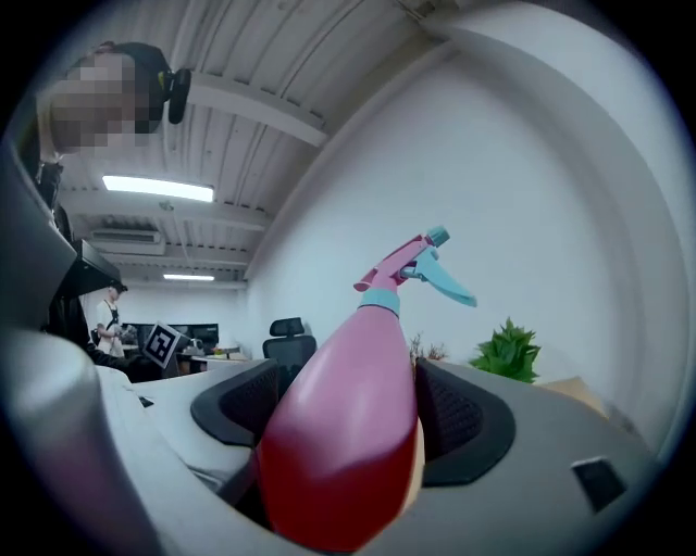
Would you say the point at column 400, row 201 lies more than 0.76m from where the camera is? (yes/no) Yes.
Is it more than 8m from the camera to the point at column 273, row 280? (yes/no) No.
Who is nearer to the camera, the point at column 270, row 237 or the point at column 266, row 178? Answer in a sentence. Between the point at column 270, row 237 and the point at column 266, row 178, the one more in the foreground is the point at column 266, row 178.
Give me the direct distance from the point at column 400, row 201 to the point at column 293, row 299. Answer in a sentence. The point at column 400, row 201 and the point at column 293, row 299 sit about 2.4m from each other.
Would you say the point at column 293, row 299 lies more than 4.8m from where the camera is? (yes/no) No.
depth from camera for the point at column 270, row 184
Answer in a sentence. The camera sees the point at column 270, row 184 at a depth of 3.4m.
